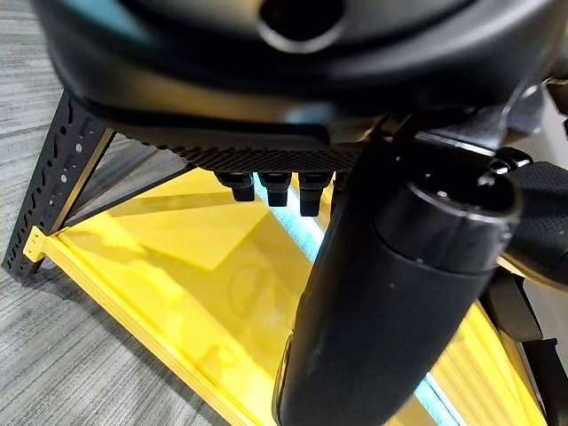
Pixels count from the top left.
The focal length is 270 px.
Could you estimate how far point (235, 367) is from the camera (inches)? The camera is 18.4 inches from point (235, 367).
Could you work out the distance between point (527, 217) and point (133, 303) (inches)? It comes to 18.5 inches.
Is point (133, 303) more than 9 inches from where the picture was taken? yep
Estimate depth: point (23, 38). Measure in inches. 24.9 inches.
